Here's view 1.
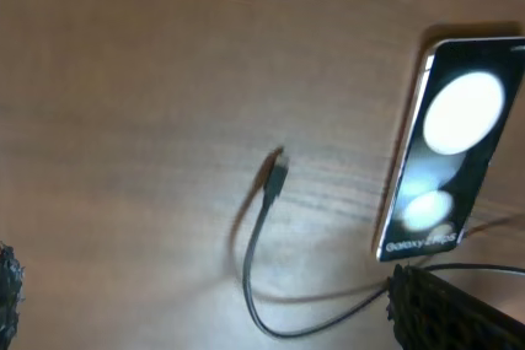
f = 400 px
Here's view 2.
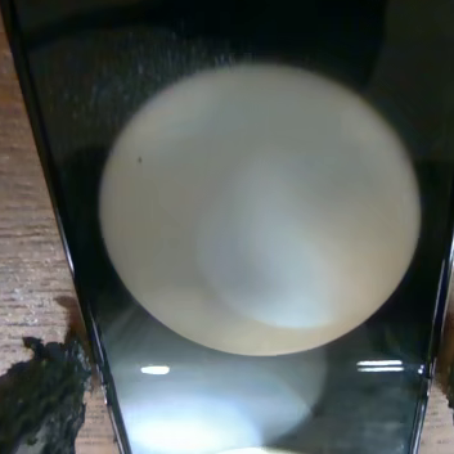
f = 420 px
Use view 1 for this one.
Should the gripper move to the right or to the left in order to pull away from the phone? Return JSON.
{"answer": "left"}
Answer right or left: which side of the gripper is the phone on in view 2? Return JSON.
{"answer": "left"}
